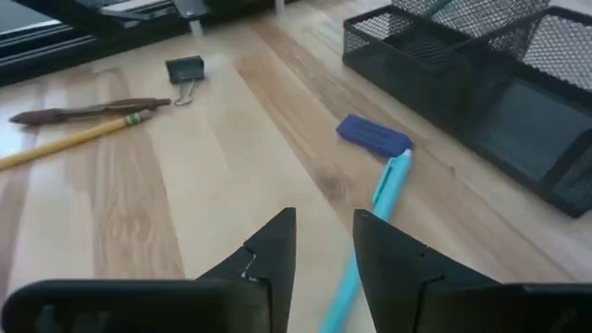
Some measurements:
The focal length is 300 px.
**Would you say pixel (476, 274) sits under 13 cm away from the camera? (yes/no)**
yes

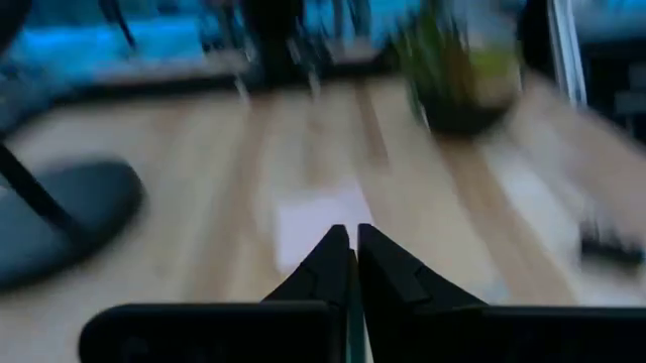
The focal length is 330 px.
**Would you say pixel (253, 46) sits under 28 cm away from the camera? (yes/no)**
no

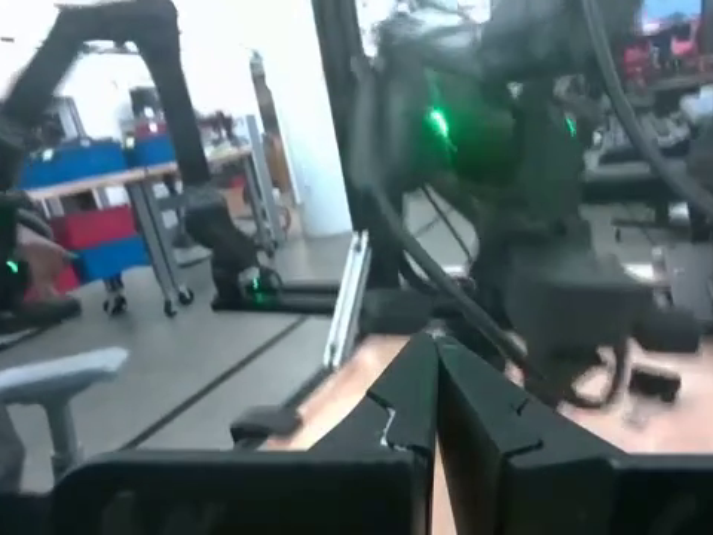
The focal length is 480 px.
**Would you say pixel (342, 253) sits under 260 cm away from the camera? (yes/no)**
no

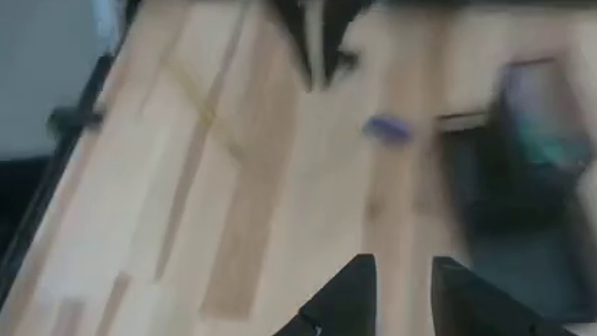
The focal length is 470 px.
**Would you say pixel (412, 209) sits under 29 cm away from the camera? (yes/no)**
no

